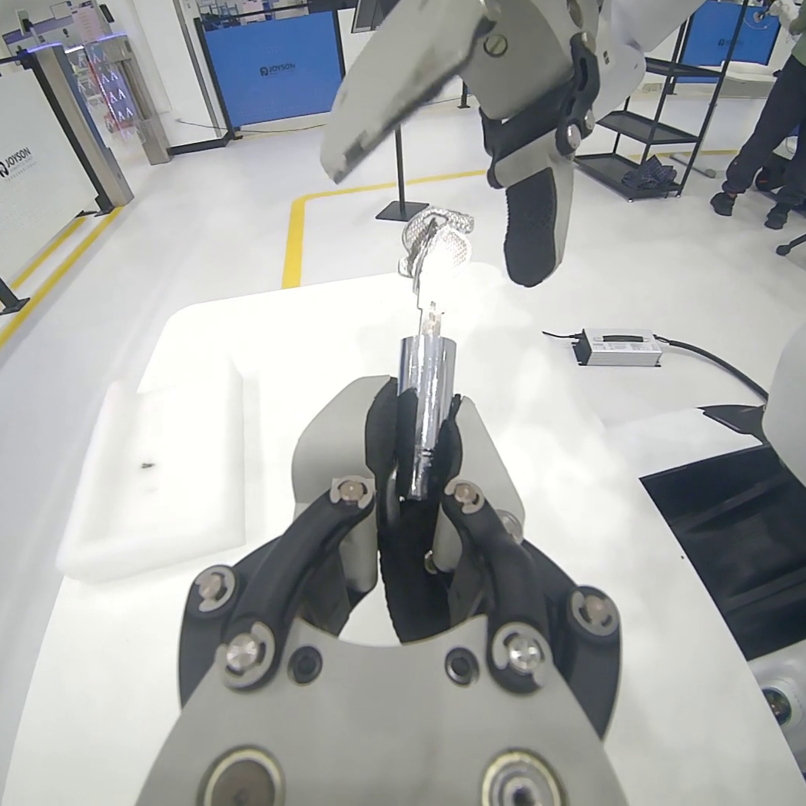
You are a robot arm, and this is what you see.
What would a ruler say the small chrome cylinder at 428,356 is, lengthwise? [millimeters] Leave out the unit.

51

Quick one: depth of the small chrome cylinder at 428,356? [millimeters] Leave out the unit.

116

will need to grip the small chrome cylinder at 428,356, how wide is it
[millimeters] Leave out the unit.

14

